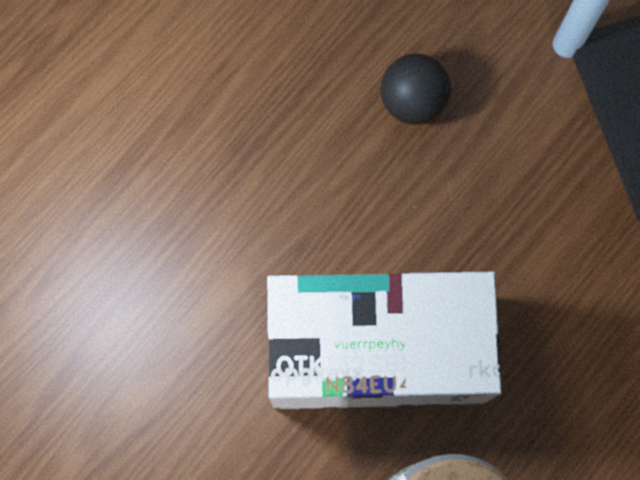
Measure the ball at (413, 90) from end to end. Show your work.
True size ~ 4.1 cm
Edge pixels: (391, 113), (440, 64)
Size in pixels = sqrt((440 - 391)**2 + (113 - 64)**2) = 69 px
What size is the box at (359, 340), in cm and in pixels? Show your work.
True size ~ 12.2 cm
Edge pixels: (269, 342), (497, 338)
Size in pixels = sqrt((497 - 269)**2 + (342 - 338)**2) = 228 px
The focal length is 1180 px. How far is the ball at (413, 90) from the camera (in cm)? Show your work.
Depth = focal length * true size / size in pixels = 1180 * 4.1 / 69 = 70.1 cm
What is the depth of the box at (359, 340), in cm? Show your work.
Depth = focal length * true size / size in pixels = 1180 * 12.2 / 228 = 63.1 cm
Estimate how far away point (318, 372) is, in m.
0.623
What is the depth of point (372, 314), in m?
0.629
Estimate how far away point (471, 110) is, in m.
0.732
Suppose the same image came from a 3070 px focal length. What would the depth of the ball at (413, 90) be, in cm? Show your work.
Depth = focal length * true size / size in pixels = 3070 * 4.1 / 69 = 182.4 cm
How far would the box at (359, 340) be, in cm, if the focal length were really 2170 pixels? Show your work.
Depth = focal length * true size / size in pixels = 2170 * 12.2 / 228 = 116.1 cm
